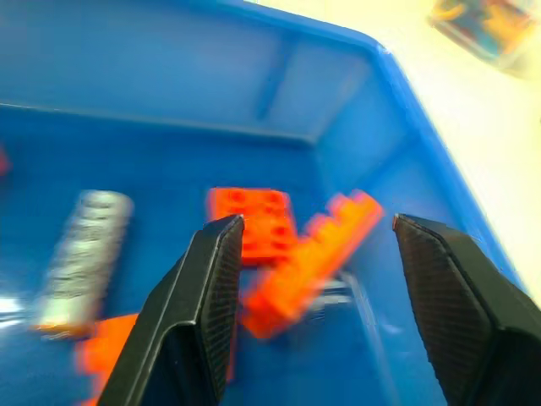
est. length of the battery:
5.4 cm.
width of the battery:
2.1 cm.
